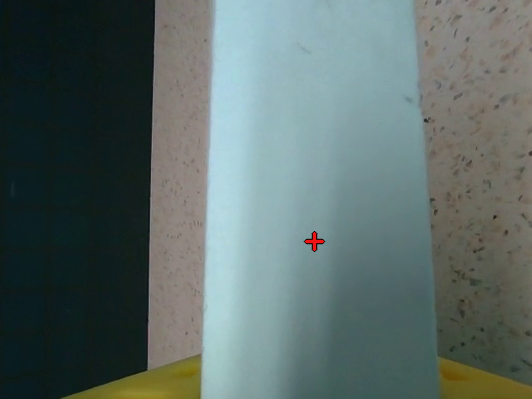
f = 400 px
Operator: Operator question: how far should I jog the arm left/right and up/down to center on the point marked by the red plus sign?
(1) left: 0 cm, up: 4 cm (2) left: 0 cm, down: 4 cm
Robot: 1
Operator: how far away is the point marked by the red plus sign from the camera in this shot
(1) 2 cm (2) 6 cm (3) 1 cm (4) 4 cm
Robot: 2
